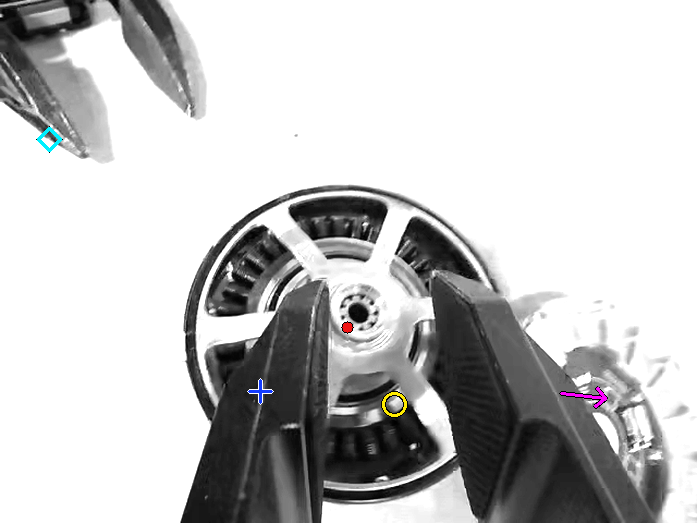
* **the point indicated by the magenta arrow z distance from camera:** 6 inches
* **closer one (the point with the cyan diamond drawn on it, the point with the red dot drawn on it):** The point with the red dot drawn on it
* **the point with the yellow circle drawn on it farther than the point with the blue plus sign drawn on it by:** 2 inches
